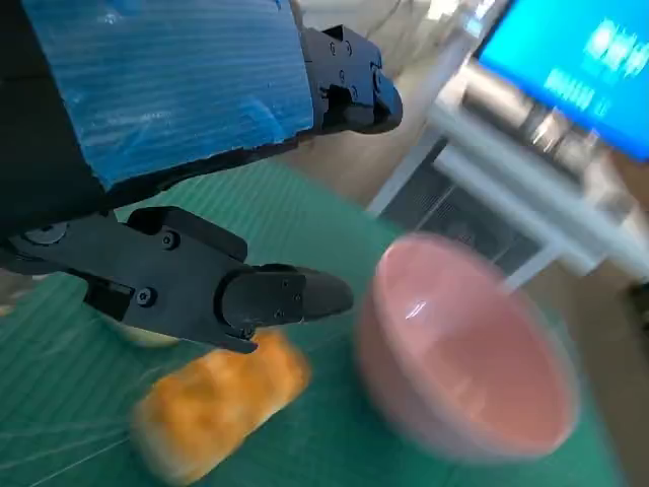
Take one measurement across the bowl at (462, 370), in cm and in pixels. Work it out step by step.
True size ≈ 17.5 cm
Edges: (374, 277), (549, 452)
Size in the image = √((549 - 374)² + (452 - 277)²) = 247 px
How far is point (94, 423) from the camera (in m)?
0.240
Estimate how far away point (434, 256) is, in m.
0.401
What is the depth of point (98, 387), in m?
0.255
